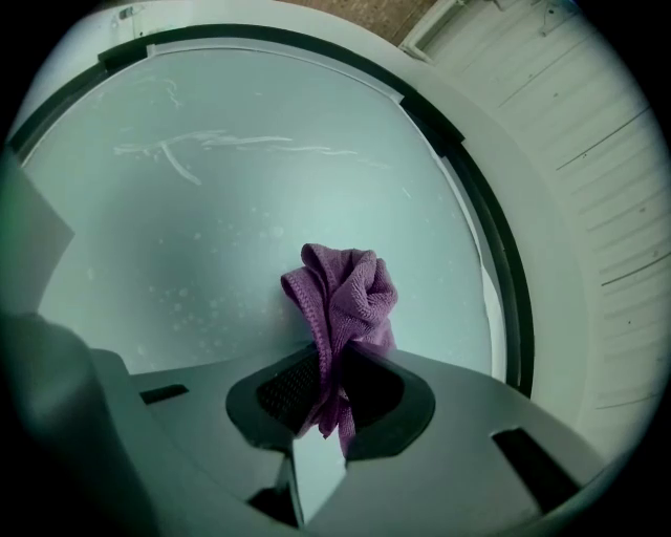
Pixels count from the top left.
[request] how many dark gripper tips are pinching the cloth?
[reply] there are two dark gripper tips pinching it.
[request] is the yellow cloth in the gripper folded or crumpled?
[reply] the cloth is actually purple, not yellow, and it's bunched up in the gripper.
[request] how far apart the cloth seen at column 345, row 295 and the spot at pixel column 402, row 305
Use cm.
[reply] 9
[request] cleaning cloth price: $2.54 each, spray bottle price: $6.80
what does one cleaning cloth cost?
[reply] one cleaning cloth costs $2.54.
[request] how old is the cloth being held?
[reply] i can't tell how old the cloth is from a photo.
